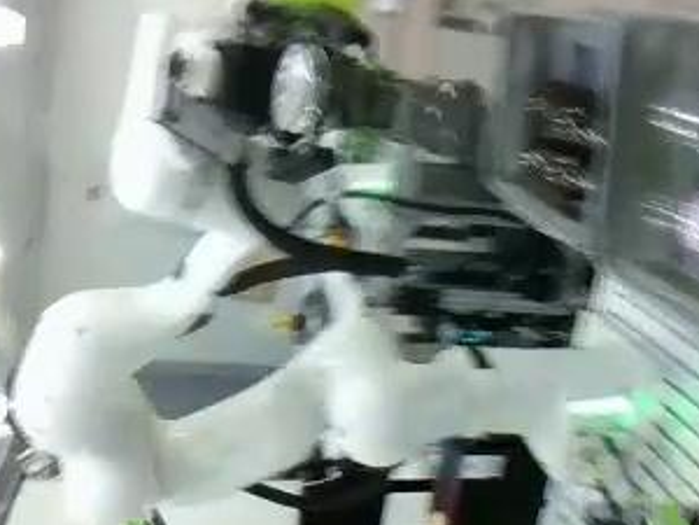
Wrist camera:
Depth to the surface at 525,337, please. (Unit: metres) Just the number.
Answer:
2.730
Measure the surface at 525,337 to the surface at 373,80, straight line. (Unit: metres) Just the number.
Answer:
2.284
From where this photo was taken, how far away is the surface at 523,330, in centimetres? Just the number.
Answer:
272.3
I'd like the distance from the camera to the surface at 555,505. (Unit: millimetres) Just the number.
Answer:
1197
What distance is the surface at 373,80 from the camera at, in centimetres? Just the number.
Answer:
54.7
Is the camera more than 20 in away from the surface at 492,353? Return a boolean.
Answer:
true
